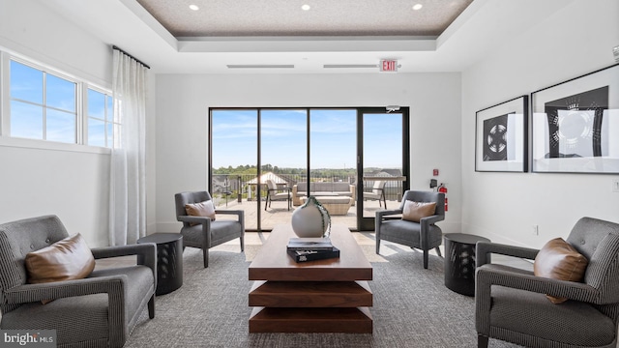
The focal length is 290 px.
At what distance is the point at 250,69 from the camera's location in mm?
4762

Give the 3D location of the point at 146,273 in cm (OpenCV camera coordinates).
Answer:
(-115, 70, 205)

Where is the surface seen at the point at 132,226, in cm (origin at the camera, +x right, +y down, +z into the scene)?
(-259, 77, 425)

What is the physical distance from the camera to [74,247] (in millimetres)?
1850

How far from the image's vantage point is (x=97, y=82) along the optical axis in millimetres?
3797

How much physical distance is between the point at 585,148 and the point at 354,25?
2872 mm

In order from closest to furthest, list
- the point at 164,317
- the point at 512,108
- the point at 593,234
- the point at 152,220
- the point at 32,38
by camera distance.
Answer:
the point at 593,234 < the point at 164,317 < the point at 32,38 < the point at 512,108 < the point at 152,220

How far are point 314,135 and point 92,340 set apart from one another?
13.9ft

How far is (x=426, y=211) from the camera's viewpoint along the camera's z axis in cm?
363

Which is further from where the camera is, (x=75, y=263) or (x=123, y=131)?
(x=123, y=131)

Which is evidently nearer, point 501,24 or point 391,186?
point 501,24

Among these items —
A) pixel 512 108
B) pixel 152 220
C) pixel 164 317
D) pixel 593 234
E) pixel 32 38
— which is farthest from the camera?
pixel 152 220

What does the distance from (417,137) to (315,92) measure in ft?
6.41

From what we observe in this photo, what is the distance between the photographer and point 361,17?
3654 mm

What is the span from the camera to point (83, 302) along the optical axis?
159 centimetres

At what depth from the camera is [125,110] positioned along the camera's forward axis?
4195mm

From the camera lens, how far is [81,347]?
1508 millimetres

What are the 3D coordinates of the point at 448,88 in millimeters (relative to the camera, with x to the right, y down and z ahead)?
(2414, -1489, 5047)

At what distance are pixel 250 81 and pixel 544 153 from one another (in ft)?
14.2

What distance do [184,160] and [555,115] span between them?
5252 millimetres

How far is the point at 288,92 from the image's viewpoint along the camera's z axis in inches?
201

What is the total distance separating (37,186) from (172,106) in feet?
8.36

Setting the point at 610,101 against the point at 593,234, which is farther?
the point at 610,101
